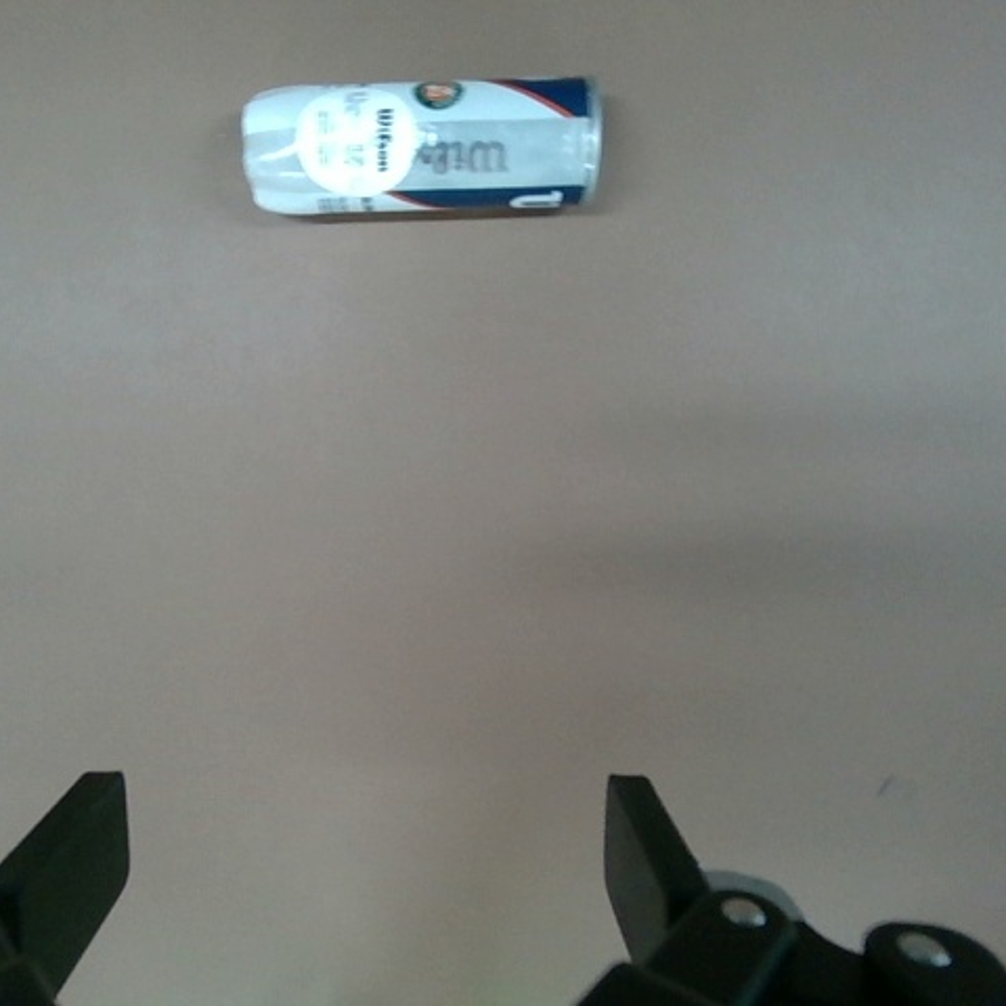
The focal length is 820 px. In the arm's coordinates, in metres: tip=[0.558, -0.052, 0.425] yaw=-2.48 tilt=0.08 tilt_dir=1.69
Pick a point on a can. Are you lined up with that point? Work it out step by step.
Can: pixel (432, 145)
Spot straight below the gripper: (428, 504)
Error right in the picture ≈ 0.008 m
Error up in the picture ≈ 0.225 m
Picture right, in the arm's axes = (cos(yaw), sin(yaw)) = (cos(-2.48), sin(-2.48)) = (-0.789, -0.614)
Picture up, in the arm's axes = (-sin(yaw), cos(yaw)) = (0.614, -0.789)
Move = error right · picture right + error up · picture up = 0.008 · (-0.789, -0.614) + 0.225 · (0.614, -0.789) = (0.132, -0.182) m
New position = tip + move = (0.558, -0.052) + (0.132, -0.182) = (0.690, -0.234) m
Length of the move = √(0.132² + (-0.182)²) = 0.225 m
Lined up (within 0.02 m)? 0.225 ≥ 0.02, so no
